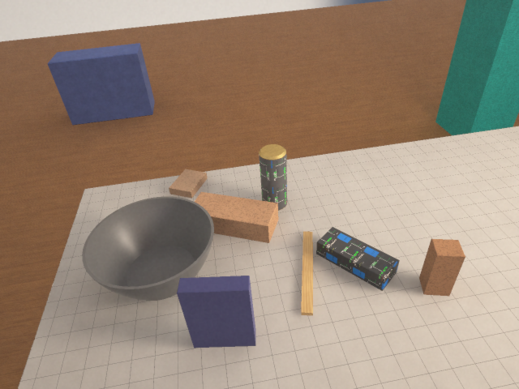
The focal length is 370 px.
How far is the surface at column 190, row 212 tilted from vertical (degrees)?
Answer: 21°.
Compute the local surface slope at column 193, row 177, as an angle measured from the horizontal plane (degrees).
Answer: 0°.
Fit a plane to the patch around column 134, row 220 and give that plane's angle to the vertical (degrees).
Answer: 24°.
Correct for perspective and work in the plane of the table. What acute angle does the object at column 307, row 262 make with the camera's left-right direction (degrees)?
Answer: 84°.
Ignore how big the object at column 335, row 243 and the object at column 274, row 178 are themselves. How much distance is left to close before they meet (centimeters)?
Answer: 12.5 centimeters.
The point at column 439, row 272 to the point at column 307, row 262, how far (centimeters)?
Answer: 20.9 centimeters.
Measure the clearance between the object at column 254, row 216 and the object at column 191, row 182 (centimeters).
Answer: 4.8 centimeters.
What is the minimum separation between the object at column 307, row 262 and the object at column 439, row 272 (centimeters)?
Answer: 17.5 centimeters.
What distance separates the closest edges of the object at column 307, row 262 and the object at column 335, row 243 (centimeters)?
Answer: 0.6 centimeters.
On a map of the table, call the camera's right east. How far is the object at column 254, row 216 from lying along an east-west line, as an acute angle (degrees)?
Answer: 17°.
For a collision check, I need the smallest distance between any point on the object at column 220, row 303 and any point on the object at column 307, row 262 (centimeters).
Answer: 7.5 centimeters.
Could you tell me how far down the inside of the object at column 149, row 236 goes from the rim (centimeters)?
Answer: 8.3 centimeters.
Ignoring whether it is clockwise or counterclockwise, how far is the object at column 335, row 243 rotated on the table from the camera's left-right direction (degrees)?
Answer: 42°.
